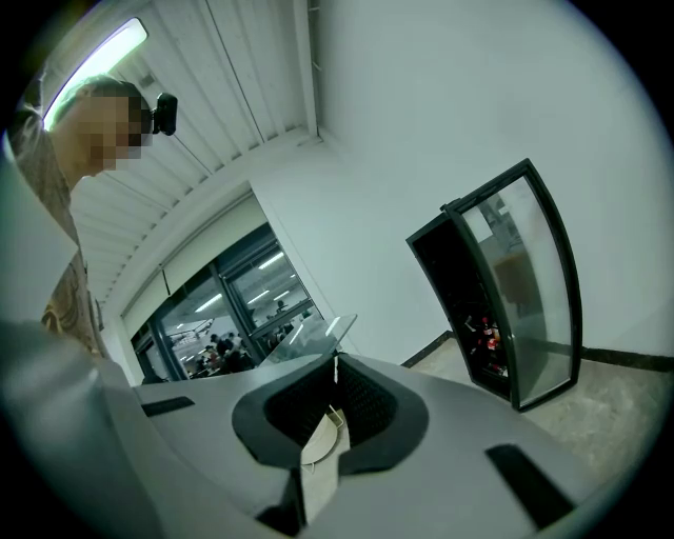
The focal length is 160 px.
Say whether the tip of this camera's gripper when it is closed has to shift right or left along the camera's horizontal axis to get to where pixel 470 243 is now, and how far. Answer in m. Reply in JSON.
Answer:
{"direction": "right", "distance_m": 0.422}

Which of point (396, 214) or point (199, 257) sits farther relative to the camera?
point (199, 257)

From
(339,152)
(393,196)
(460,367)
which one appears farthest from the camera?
(339,152)

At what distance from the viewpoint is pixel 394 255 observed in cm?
141.8

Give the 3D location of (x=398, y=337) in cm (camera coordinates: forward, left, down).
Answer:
(135.0, -56.2, 60.1)

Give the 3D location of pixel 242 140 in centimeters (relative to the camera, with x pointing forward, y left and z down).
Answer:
(131.1, 104.9, -146.1)

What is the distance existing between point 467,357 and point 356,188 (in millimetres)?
1658

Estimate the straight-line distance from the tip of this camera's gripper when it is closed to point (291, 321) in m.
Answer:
1.676

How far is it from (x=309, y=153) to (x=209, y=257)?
1719 mm

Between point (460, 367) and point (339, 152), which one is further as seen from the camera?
point (339, 152)

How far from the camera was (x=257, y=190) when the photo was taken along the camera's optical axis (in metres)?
1.506

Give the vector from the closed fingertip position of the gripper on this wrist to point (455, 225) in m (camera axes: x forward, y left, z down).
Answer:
(0.321, -0.382, -0.200)

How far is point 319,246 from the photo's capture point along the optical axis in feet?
4.712

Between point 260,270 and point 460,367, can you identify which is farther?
point 260,270

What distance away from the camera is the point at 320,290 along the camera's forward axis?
1.392 meters

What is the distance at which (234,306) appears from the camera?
5.326 ft

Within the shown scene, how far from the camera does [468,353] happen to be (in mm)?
715

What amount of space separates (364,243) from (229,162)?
1859mm

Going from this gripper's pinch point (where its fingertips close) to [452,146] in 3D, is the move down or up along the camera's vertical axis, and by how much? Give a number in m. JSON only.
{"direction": "up", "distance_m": 0.760}

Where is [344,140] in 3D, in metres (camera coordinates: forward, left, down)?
(1.387, -0.079, -1.377)

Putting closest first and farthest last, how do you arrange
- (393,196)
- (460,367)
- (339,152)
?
1. (460,367)
2. (393,196)
3. (339,152)

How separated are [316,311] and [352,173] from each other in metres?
1.507

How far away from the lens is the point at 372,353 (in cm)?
133.0

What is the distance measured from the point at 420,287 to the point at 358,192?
111.5 centimetres

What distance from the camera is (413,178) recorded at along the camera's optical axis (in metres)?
1.022

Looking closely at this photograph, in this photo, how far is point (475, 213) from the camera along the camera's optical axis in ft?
1.330

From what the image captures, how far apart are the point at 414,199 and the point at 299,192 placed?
1.092m
